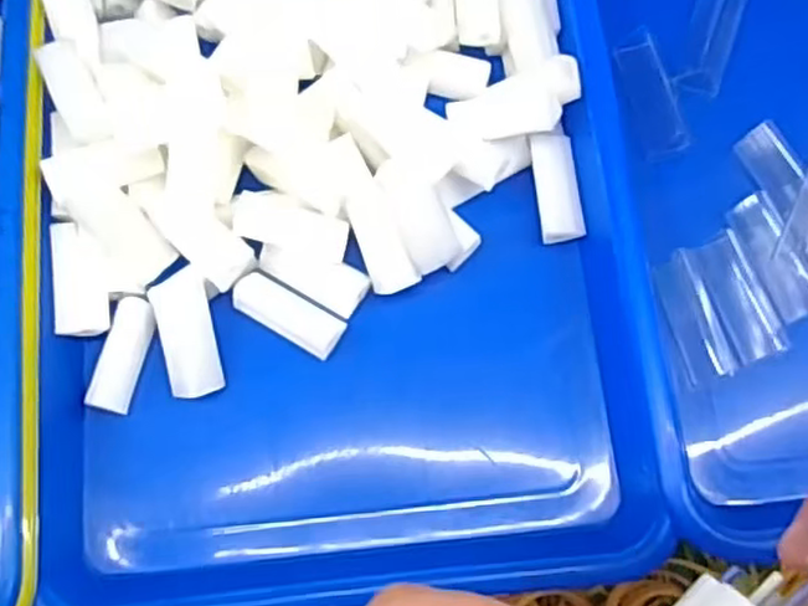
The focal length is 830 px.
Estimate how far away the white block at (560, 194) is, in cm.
35.5
